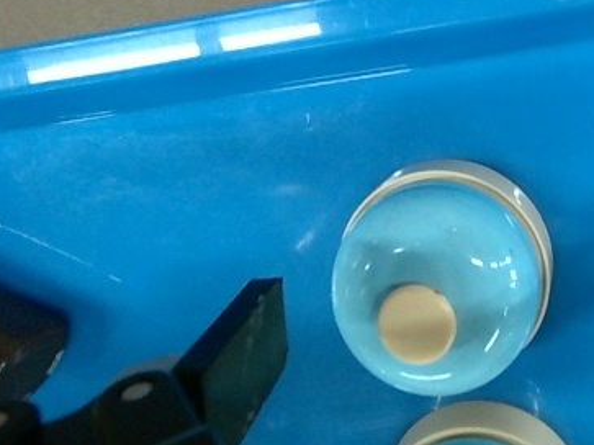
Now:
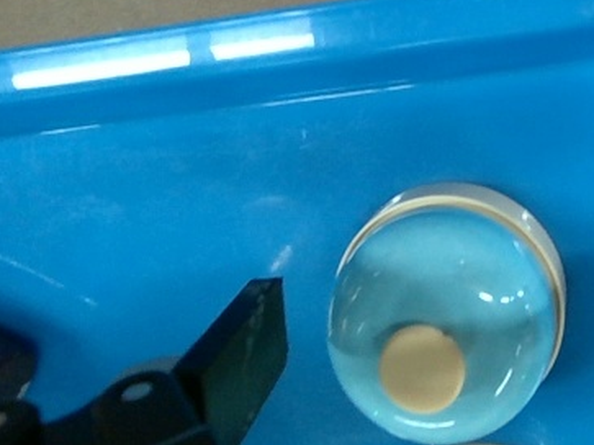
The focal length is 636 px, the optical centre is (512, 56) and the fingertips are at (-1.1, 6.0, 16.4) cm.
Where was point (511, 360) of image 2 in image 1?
[499, 319]
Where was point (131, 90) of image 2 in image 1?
[146, 80]
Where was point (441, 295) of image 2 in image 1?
[434, 259]
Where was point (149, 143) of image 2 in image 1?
[166, 129]
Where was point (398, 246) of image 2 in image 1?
[395, 215]
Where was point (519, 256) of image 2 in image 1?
[508, 225]
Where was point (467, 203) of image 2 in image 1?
[459, 177]
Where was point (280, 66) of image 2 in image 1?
[281, 54]
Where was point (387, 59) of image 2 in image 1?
[384, 45]
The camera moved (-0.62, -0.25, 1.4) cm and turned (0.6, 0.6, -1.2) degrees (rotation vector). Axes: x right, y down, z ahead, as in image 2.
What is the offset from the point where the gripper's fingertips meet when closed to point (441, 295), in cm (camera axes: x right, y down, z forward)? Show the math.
Same point in image 1: (434, 259)
Lens distortion: small
With the camera's turn undone = (434, 259) rotated by (-0.6, -0.6, 1.2) degrees = (423, 265)
Shift in y = 265 - 295 = -30 px
Pixels from centre = 265 - 56 = 209 px
Depth = (focal length * move down - pixels from centre * move ahead) / shift = (636 * (-0.25) - 209 * 1.4) / (-30) = (-159 - 292.6) / (-30) = -451.6 / (-30) = 15.1 cm
Right of the camera = (x - centre x) * depth / focal length = (441 - 512) * 15.1 / 636 = -1.7 cm
Down from the camera = (y - centre y) * depth / focal length = (295 - 56) * 15.1 / 636 = 5.7 cm
Offset = (right, down, depth) - fingertips = (-1.7, 5.7, 15.1) - (-1.1, 6.0, 16.4) = (-0.6, -0.3, -1.3) cm
Would the fingertips close on that exact spot? yes
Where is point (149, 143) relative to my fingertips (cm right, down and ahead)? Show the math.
Same point in image 1: (166, 129)
Lens distortion: small
With the camera's turn undone = (166, 129) rotated by (-0.6, -0.6, 1.2) degrees = (155, 129)
Shift in y = 129 - 143 = -14 px
Pixels from centre = 129 - 56 = 73 px
Depth = (focal length * move down - pixels from centre * move ahead) / shift = (636 * (-0.25) - 73 * 1.4) / (-14) = (-159 - 102.2) / (-14) = -261.2 / (-14) = 18.7 cm
Right of the camera = (x - centre x) * depth / focal length = (149 - 512) * 18.7 / 636 = -10.7 cm
Down from the camera = (y - centre y) * depth / focal length = (143 - 56) * 18.7 / 636 = 2.6 cm
Offset = (right, down, depth) - fingertips = (-10.7, 2.6, 18.7) - (-1.1, 6.0, 16.4) = (-9.6, -3.4, 2.3) cm
Would the fingertips close on that exact spot? no
